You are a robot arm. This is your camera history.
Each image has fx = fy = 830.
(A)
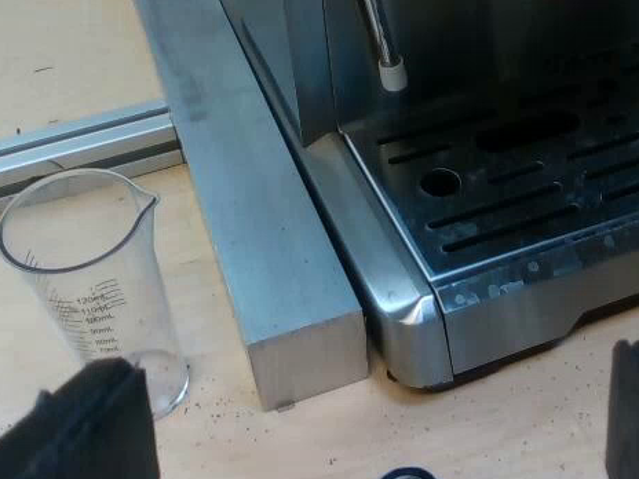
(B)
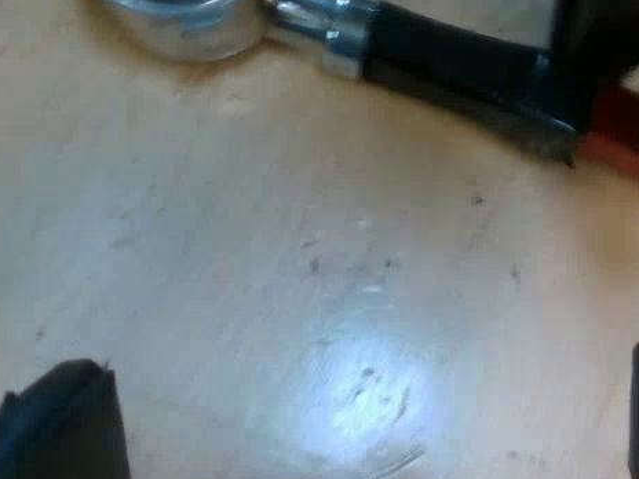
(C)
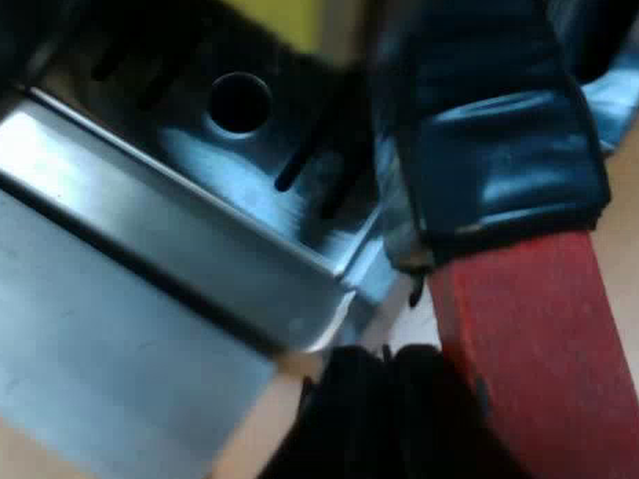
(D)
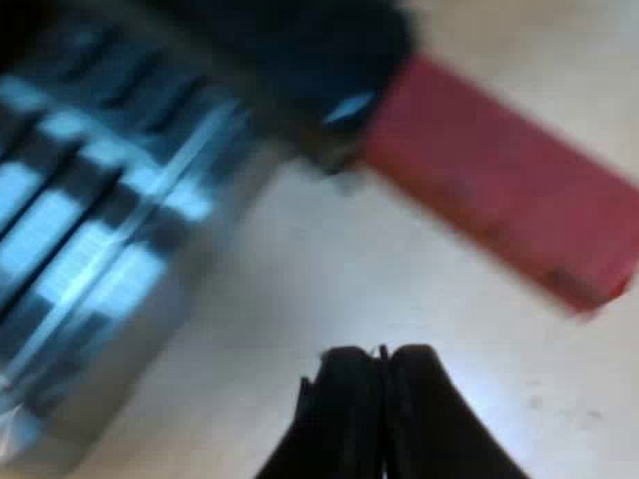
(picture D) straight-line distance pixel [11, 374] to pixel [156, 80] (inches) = 4.0
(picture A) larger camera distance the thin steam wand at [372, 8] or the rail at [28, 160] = rail
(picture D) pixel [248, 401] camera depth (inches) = 12.2
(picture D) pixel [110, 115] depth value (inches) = 10.8
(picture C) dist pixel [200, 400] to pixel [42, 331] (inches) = 1.9
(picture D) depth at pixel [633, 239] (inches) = 5.1
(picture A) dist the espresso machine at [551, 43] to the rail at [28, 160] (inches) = 11.5
